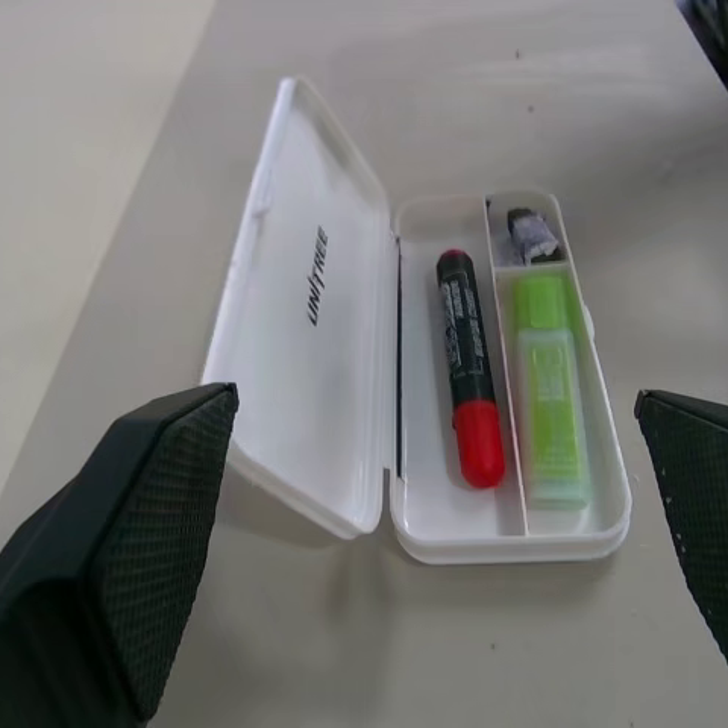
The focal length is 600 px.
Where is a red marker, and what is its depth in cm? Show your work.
Pixel: (467, 364)
Edge pixels: (449, 371), (488, 367)
Span in pixels = √((488 − 449)² + (371 − 367)²) = 39 px
Physical span ≈ 1.6 cm
Distance = focal length × physical span ÷ span in pixels = 600 × 1.6 ÷ 39 = 24.6 cm
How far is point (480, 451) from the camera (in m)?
0.228
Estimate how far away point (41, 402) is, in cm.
30.7
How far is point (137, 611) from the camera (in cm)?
6.5
